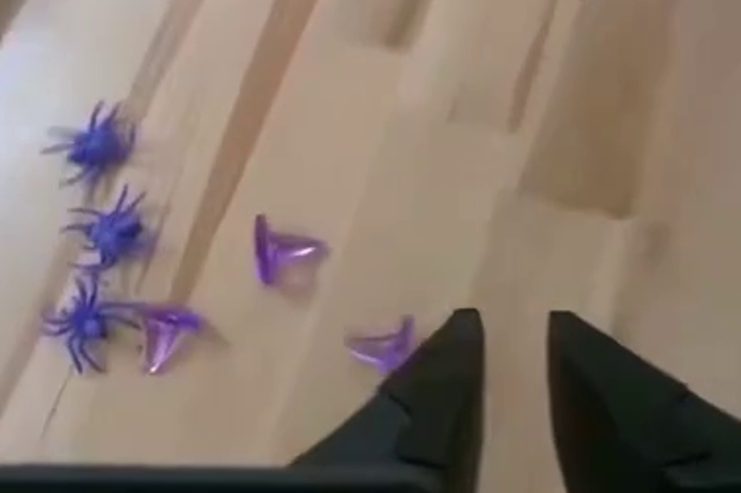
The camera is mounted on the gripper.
Is the glossy purple spider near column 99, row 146 closest to the right or left edge of the photo?

left

To get closer to the glossy purple spider, which way should the gripper slide sideways in the camera's view, left or right?

left

